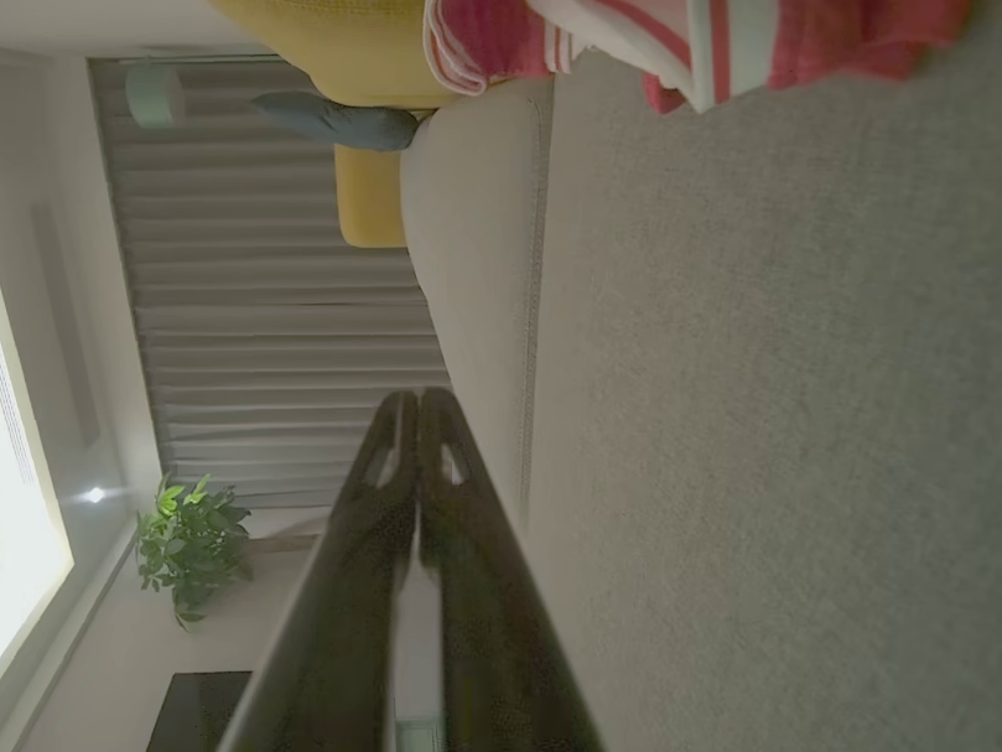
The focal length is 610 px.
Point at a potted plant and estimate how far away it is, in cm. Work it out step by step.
Pixel: (190, 532)
Edges: (142, 583), (238, 506)
Size in pixels = sqrt((238 - 142)^2 + (583 - 506)^2) = 123 px
True size ≈ 70.4 cm
Depth = focal length * true size / size in pixels = 610 * 70.4 / 123 = 349.1 cm
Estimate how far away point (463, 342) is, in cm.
88.4
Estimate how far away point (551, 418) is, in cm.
38.8
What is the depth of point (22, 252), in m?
3.226
